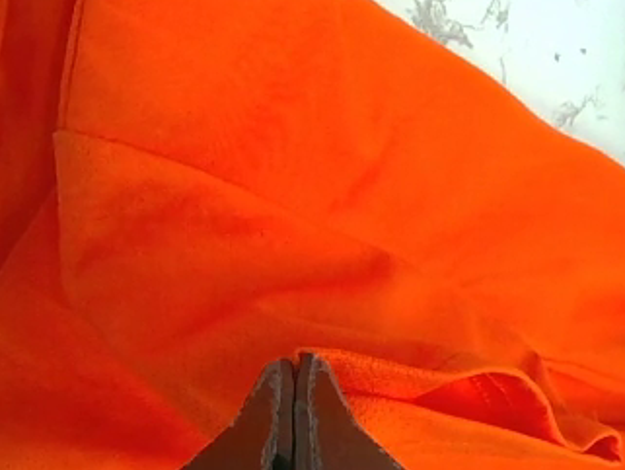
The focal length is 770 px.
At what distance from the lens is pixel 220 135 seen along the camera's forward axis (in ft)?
0.728

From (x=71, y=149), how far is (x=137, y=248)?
0.099 ft

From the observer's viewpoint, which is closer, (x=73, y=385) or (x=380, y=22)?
(x=73, y=385)

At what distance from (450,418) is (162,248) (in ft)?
0.419

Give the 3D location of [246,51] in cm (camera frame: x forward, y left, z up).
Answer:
(22.5, 1.9, 5.3)

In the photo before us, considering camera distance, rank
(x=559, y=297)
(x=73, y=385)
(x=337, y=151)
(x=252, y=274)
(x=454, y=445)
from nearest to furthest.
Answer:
(x=73, y=385) → (x=252, y=274) → (x=337, y=151) → (x=454, y=445) → (x=559, y=297)

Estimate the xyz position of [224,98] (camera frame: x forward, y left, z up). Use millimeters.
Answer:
(221, 25, 39)

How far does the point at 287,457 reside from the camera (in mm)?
99

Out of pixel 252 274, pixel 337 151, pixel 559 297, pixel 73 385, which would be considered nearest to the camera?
pixel 73 385

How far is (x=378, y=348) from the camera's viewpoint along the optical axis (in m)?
0.249

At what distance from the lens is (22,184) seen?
0.199m

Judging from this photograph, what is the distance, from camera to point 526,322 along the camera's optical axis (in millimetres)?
314

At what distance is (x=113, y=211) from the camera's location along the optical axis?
197 millimetres

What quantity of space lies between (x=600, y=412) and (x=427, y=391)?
0.446 ft

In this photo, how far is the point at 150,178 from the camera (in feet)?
0.663

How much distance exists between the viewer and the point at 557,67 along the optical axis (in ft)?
1.175

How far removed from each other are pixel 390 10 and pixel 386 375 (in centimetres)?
14.0

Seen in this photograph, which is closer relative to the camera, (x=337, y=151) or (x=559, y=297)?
(x=337, y=151)

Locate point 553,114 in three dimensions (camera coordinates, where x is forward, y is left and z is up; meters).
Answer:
(0.355, -0.111, 0.055)

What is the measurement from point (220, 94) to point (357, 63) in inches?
2.29

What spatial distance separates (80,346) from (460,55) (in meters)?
0.198

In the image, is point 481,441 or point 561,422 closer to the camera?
point 481,441

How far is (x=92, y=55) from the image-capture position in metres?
0.198
